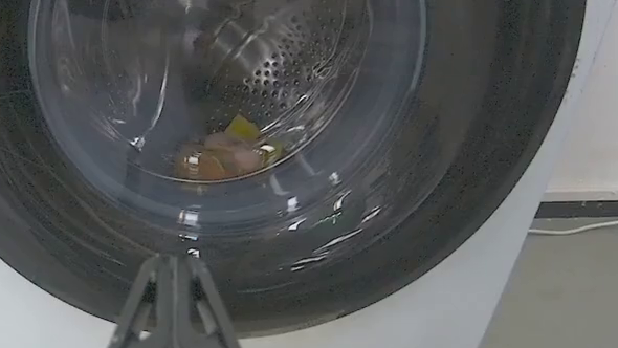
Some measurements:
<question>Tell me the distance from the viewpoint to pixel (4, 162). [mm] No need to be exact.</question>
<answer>372 millimeters, roughly.</answer>
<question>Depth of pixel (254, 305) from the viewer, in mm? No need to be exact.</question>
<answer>Pixel (254, 305) sits about 454 millimeters away.</answer>
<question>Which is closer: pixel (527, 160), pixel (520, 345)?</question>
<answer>That's pixel (527, 160).</answer>
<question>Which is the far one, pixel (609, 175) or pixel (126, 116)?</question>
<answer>Pixel (609, 175), by depth.</answer>
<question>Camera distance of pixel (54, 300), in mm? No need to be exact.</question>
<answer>463 millimeters.</answer>
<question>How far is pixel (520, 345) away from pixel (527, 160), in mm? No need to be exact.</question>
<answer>It comes to 546 millimeters.</answer>
